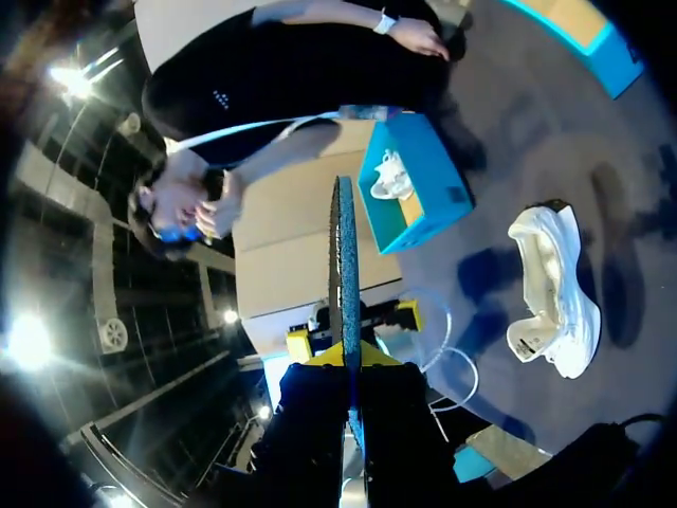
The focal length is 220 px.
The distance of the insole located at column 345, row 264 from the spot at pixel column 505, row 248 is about 0.43m.
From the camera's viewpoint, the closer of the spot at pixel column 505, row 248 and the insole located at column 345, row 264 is the insole located at column 345, row 264.
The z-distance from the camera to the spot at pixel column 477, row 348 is 0.53m.
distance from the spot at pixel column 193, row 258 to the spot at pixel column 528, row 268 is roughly 5.81m
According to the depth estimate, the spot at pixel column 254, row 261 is 1.97m from the camera.
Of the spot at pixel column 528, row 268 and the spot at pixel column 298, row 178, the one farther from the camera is the spot at pixel column 298, row 178.
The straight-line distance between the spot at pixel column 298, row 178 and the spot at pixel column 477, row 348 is 2.17m.
